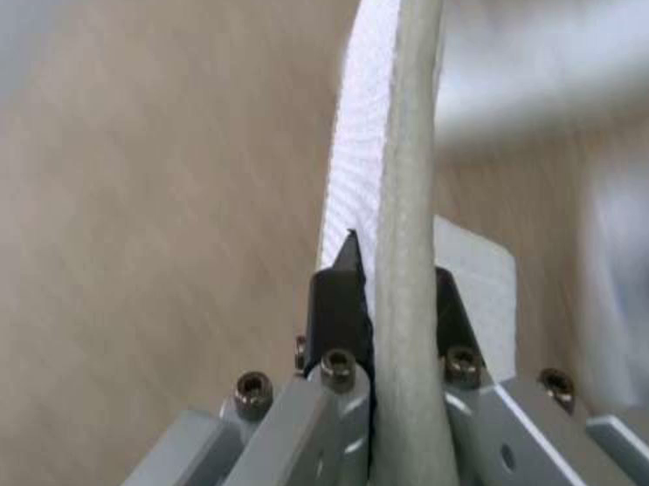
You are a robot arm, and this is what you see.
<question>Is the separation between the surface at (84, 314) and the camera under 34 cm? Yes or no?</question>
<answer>no</answer>
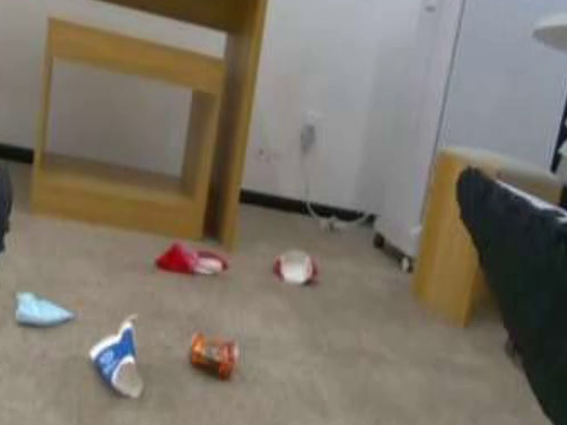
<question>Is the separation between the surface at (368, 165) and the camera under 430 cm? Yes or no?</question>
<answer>yes</answer>
